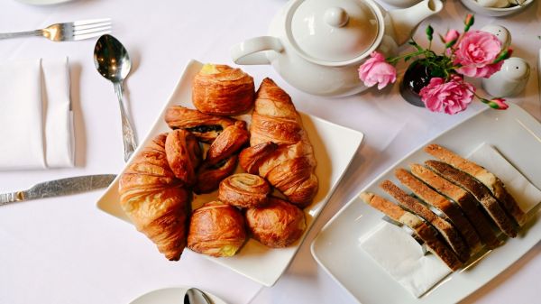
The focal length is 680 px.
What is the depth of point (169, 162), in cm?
72.1
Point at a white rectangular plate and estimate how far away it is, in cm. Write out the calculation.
Position in the image: (326, 172)
Edge pixels: (112, 183), (337, 183)
Size in the image = 337 − 112 = 225 px
True size ≈ 25.4 cm
Depth = focal length × true size / size in the image = 680 × 25.4 / 225 = 76.8 cm
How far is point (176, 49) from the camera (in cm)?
85.6
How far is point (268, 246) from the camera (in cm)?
74.1
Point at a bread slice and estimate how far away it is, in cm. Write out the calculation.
Position in the image: (416, 227)
Edge pixels: (362, 192), (462, 264)
Size in the image = √((462 − 362)² + (264 − 192)²) = 123 px
True size ≈ 13.3 cm
Depth = focal length × true size / size in the image = 680 × 13.3 / 123 = 73.5 cm
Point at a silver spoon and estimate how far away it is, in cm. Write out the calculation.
Position in the image: (116, 74)
Edge pixels: (106, 34), (129, 158)
Size in the image = √((129 − 106)² + (158 − 34)²) = 126 px
True size ≈ 15.5 cm
Depth = focal length × true size / size in the image = 680 × 15.5 / 126 = 83.7 cm
